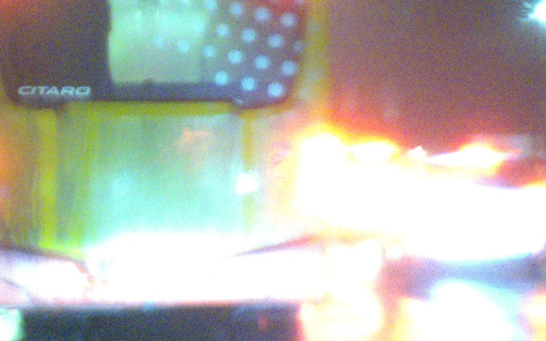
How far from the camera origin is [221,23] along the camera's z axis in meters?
10.8

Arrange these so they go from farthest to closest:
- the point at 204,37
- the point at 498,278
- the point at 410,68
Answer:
the point at 410,68
the point at 498,278
the point at 204,37

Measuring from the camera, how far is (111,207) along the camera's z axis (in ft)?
35.1

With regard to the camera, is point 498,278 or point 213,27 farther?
point 498,278

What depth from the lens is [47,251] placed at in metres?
10.7

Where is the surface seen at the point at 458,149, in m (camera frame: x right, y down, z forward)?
(2.09, -0.24, 18.20)

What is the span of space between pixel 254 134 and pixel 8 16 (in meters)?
1.81

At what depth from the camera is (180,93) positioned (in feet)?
35.2

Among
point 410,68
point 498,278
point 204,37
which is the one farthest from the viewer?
point 410,68

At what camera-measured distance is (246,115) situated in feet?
35.3

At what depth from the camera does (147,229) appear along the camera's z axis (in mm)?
10719

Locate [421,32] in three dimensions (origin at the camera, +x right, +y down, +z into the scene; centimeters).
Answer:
(537, -496, 5847)

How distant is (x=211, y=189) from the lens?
10734mm

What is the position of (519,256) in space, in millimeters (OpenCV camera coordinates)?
(2723, 947, 17855)

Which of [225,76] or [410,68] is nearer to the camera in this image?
[225,76]

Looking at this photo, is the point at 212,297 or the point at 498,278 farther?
the point at 498,278

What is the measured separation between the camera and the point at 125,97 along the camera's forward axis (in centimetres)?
1075

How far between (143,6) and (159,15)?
0.12m

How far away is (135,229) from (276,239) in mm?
938

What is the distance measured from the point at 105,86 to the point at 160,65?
1.29ft

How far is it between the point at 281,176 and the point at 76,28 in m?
1.68

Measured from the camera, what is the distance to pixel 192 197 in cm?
1072

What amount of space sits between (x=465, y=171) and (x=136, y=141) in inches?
316
